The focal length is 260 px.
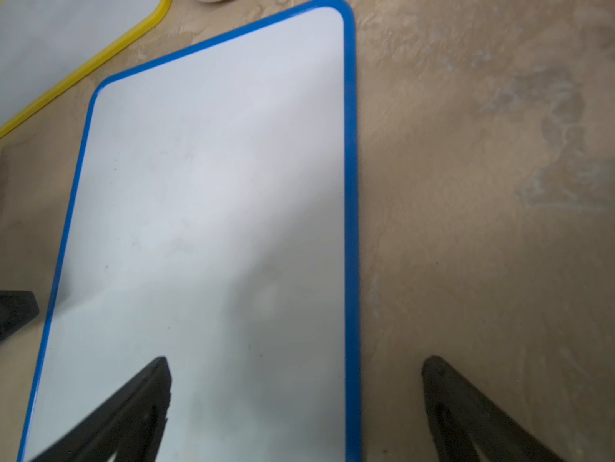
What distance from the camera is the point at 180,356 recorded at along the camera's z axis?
140mm

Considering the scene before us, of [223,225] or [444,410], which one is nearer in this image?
[444,410]

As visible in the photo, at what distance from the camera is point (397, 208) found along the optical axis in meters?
0.12

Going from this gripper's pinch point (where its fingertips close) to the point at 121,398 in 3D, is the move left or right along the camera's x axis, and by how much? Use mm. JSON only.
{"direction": "left", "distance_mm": 50}

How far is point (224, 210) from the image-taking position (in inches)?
5.84

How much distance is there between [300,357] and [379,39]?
0.504ft

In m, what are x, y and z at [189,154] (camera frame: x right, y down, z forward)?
(-0.077, -0.046, 0.165)

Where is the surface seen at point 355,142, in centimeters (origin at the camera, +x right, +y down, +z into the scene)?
(2.4, -4.1, 13.0)

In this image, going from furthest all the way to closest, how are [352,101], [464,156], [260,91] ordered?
1. [260,91]
2. [352,101]
3. [464,156]

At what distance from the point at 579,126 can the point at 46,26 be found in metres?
0.45

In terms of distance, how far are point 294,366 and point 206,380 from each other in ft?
0.16

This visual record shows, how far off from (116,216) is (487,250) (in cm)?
21.9

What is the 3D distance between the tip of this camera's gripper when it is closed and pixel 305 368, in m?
0.02

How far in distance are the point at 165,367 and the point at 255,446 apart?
60mm

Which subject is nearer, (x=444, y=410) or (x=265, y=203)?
(x=444, y=410)

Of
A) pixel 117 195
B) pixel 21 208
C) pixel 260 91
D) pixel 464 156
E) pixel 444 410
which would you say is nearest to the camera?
pixel 444 410

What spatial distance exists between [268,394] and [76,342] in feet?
0.47

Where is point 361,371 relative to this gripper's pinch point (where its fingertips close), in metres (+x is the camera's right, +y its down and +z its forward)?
(0.026, 0.005, 0.015)

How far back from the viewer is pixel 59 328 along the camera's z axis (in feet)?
0.58

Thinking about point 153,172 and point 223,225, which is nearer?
point 223,225

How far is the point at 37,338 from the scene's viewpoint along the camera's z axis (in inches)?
7.17

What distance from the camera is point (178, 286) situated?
0.15 meters

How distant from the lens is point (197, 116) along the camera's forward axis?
0.553 feet

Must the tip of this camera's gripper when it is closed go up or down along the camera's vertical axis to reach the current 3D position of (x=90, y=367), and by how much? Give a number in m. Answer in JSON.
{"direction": "down", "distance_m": 0.031}

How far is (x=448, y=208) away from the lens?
0.11 m

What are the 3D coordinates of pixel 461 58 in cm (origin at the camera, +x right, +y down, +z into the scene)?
(7.1, -7.4, 12.1)

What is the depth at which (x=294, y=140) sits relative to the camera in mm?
142
